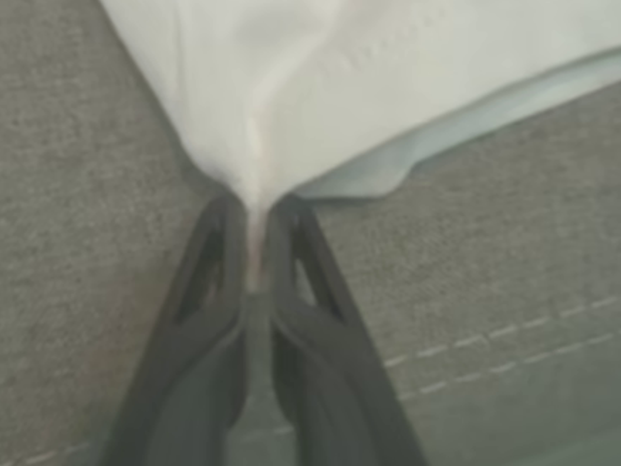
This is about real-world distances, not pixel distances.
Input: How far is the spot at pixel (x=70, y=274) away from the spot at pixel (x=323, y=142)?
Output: 4 centimeters
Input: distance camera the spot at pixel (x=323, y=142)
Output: 11 centimeters
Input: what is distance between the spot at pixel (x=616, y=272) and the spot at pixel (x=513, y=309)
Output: 2 centimeters
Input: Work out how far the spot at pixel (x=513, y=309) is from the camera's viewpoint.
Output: 12 centimeters
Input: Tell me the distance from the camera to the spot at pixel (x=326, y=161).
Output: 11 centimeters
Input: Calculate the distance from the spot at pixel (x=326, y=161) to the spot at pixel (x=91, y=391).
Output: 5 centimeters
